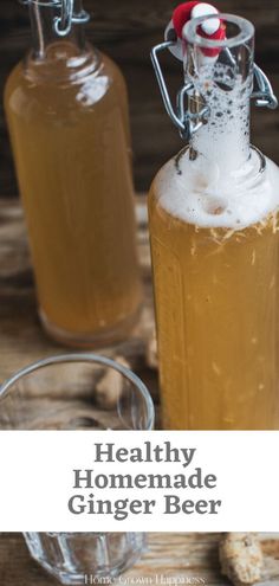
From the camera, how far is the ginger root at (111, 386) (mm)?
The ginger root at (111, 386) sits about 953 mm away.
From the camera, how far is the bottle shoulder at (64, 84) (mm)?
The bottle shoulder at (64, 84) sits about 939 mm away.
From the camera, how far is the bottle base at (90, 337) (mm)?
The bottle base at (90, 337) sits about 1030 mm away.
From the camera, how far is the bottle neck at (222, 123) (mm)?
The bottle neck at (222, 123) sits about 811 mm away.
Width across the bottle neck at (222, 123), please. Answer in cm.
Something like 2.7 cm.
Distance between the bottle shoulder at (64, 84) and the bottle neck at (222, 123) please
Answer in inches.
Somewhere around 6.4 in.
